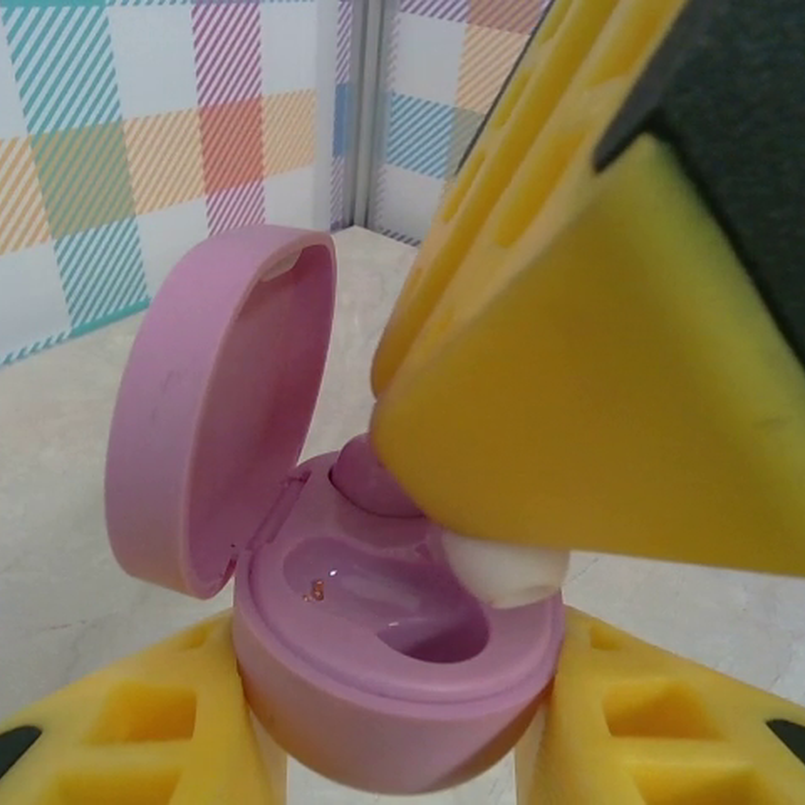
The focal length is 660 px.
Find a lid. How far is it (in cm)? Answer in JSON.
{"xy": [257, 373], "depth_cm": 9.3}
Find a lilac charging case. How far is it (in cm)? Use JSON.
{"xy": [398, 686], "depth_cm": 6.0}
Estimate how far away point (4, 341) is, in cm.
56.8
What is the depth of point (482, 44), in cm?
73.1
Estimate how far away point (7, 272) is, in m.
0.547
